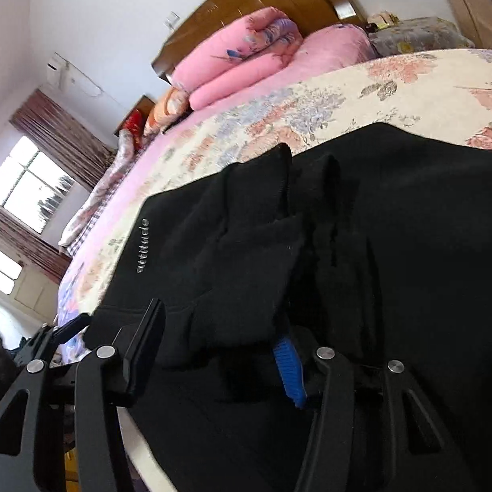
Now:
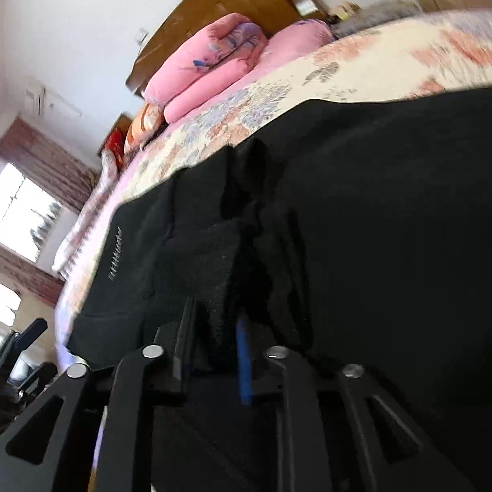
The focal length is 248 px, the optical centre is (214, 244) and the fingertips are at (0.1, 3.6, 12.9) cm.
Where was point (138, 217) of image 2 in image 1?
[177, 212]
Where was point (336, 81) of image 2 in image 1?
[396, 102]
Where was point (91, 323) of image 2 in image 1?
[117, 315]
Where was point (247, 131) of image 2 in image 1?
[297, 136]
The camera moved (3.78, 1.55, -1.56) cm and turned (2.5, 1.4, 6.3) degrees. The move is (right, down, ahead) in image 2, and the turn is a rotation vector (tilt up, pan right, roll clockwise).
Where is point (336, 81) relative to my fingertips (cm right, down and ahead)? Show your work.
In image 1: (396, 102)
Lens distortion: too large to triangulate
Estimated depth ≈ 20.0 cm
Right of the camera ≈ 13.2 cm
Down from the camera ≈ -17.6 cm
Offset = (right, down, depth) - fingertips = (13.2, -17.6, 20.0) - (0.1, 3.6, 12.9) = (13.1, -21.2, 7.1) cm
If I closed now, would that point be between the fingertips? no
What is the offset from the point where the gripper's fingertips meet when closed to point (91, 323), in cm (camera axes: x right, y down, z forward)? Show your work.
In image 1: (117, 315)
Lens distortion: too large to triangulate
Estimated depth ≈ 23.5 cm
Right of the camera ≈ -13.2 cm
Down from the camera ≈ 8.5 cm
Offset = (right, down, depth) - fingertips = (-13.2, 8.5, 23.5) - (0.1, 3.6, 12.9) = (-13.3, 4.9, 10.6) cm
If I closed now, would that point be between the fingertips? no
